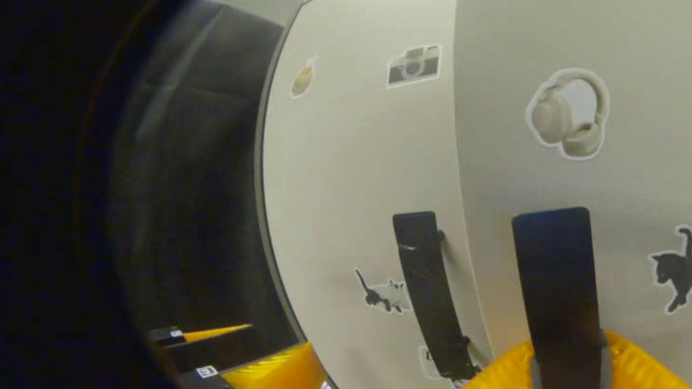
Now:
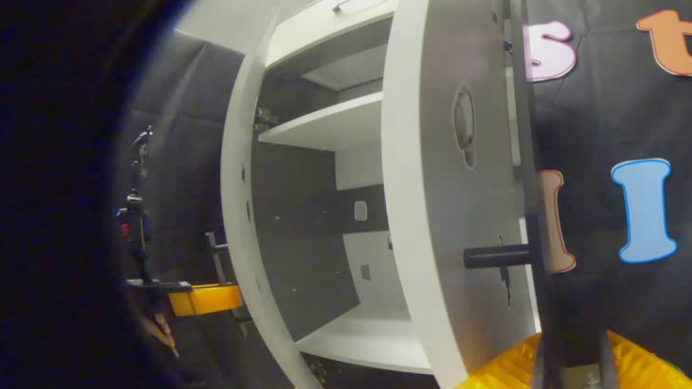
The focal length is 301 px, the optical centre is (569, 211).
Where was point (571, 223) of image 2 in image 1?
hidden
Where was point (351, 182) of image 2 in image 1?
hidden
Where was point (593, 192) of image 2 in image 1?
out of view
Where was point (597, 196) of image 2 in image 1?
out of view
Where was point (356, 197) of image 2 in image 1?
hidden
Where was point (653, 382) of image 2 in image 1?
on the gripper
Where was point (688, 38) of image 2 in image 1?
out of view
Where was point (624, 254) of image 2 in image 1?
out of view
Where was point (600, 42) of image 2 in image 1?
out of view
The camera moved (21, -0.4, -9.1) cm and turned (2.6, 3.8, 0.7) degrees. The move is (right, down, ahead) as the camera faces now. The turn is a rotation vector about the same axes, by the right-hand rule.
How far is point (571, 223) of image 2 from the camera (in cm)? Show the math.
In image 1: hidden, so can't triangulate
Depth ≈ 72.3 cm
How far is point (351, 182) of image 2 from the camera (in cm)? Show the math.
In image 1: hidden, so can't triangulate
Depth ≈ 56.3 cm
